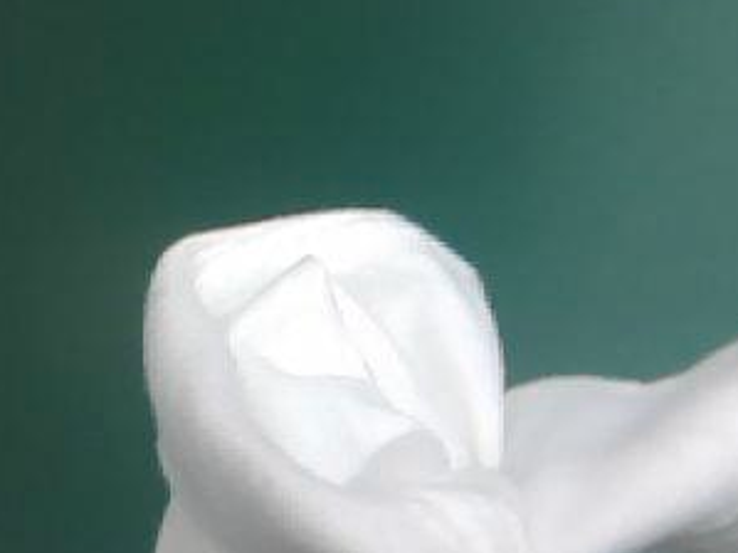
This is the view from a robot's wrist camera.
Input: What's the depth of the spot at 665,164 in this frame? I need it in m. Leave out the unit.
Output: 0.547
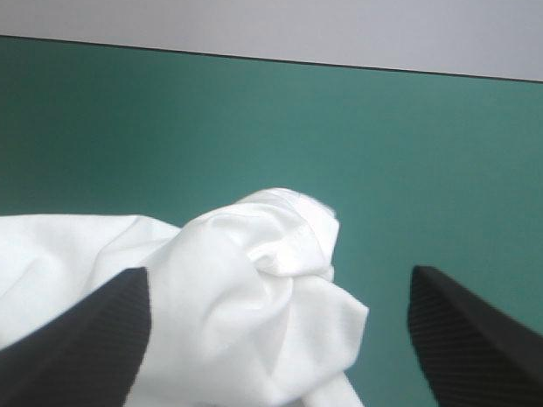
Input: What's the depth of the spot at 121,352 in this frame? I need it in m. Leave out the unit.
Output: 0.104
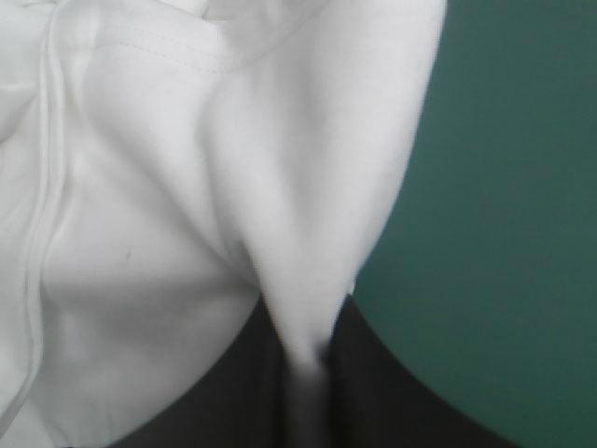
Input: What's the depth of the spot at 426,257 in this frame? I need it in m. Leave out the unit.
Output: 0.229
